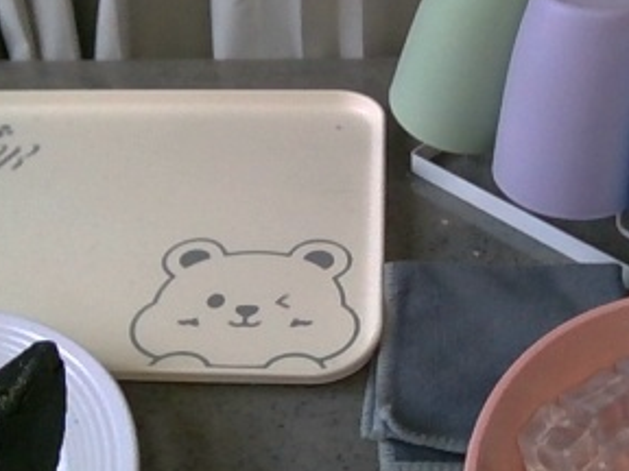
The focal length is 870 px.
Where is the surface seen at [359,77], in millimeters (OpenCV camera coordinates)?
(34, -122, 660)

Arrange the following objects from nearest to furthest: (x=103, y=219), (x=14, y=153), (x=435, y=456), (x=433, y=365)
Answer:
1. (x=435, y=456)
2. (x=433, y=365)
3. (x=103, y=219)
4. (x=14, y=153)

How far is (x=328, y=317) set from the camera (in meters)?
0.443

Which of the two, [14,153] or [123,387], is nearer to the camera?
[123,387]

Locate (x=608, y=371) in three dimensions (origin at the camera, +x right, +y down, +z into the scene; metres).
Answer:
(0.105, 0.049, 0.311)

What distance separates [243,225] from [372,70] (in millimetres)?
215

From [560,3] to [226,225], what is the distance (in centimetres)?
23.1

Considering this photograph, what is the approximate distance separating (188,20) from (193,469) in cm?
41.9

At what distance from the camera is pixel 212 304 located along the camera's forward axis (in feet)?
1.501

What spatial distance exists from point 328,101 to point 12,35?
272 mm

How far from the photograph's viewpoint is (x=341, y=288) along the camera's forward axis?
1.514 feet

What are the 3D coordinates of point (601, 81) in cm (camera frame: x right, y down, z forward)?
(12.8, -6.9, 37.9)

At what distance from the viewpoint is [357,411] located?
39.8cm

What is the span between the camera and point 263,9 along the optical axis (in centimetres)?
66.1

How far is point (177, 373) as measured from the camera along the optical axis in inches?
16.23

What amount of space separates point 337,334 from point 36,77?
0.380 meters

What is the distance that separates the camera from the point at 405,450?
374 mm

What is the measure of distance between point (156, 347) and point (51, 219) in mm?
138

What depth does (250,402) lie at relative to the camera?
0.406 meters

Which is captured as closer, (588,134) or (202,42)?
(588,134)

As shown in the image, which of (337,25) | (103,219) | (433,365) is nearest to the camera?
(433,365)

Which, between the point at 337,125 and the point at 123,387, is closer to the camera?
the point at 123,387

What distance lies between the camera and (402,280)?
44.8 centimetres
